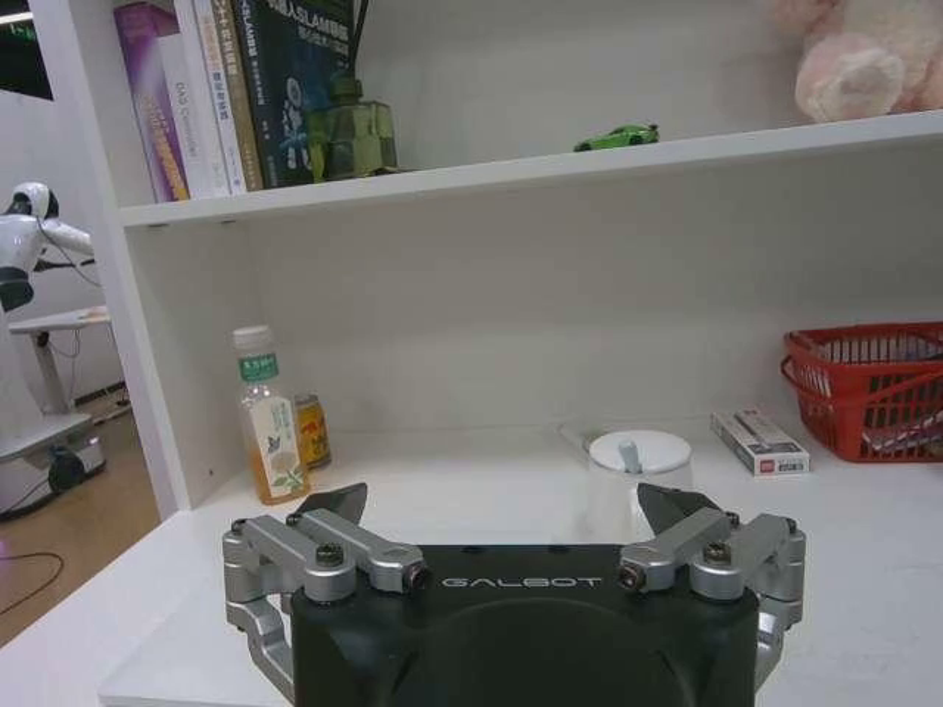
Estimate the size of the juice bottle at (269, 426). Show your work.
True size ≈ 20.5 cm
Edge pixels: (250, 327), (284, 501)
Apparent size = √((284 − 250)² + (501 − 327)²) = 177 px
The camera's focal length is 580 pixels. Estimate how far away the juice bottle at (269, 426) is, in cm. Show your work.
Depth = focal length × true size / apparent size = 580 × 20.5 / 177 = 67.2 cm
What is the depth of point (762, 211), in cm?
71.7
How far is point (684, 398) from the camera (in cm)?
79.1
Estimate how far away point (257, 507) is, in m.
0.667
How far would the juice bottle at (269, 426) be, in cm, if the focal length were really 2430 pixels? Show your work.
Depth = focal length × true size / apparent size = 2430 × 20.5 / 177 = 281.4 cm
